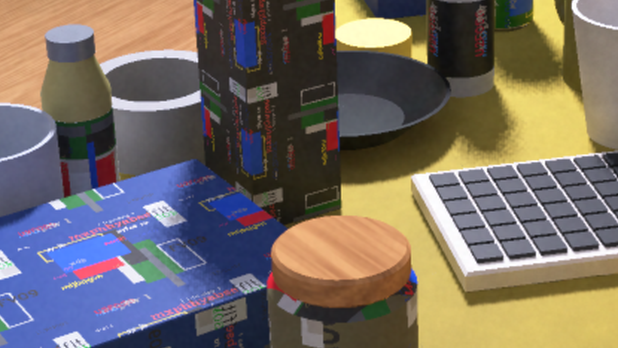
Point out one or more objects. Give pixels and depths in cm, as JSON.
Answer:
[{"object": "bottle", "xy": [79, 110], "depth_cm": 100.9}]

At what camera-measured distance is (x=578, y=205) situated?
1011 mm

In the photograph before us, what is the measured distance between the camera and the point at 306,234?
80.0 centimetres

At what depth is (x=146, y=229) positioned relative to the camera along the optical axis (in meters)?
0.92

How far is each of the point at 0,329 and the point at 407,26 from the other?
53.0cm

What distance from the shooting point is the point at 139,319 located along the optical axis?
84.0 centimetres

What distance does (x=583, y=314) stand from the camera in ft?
3.06

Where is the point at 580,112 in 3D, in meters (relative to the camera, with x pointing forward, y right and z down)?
(1.170, 0.190, -0.043)

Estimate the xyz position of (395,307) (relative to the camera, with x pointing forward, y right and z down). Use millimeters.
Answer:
(774, 40, 62)

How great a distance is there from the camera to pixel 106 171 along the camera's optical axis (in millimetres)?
1035

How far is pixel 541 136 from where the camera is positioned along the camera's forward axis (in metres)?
1.14

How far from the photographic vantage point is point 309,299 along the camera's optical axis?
768 mm
